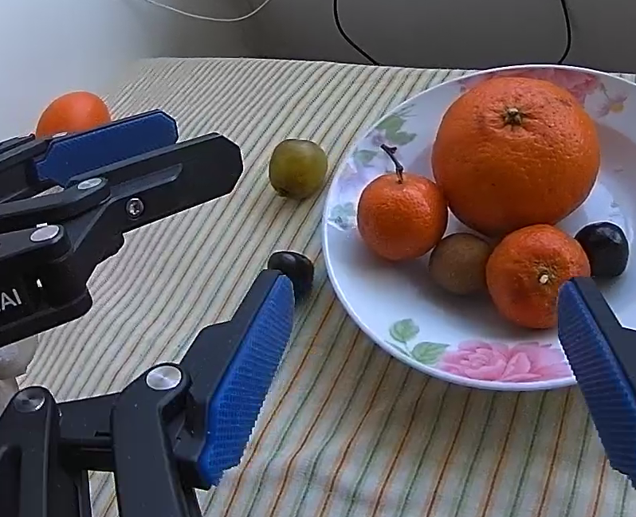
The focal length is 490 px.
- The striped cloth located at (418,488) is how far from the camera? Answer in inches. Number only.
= 6.4
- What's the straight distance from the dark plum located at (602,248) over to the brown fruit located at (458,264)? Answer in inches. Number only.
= 2.2
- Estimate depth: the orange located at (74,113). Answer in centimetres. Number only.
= 36.4
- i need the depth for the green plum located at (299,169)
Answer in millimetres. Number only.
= 261
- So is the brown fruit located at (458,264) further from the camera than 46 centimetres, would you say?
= no
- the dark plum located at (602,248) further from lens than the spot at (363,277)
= no
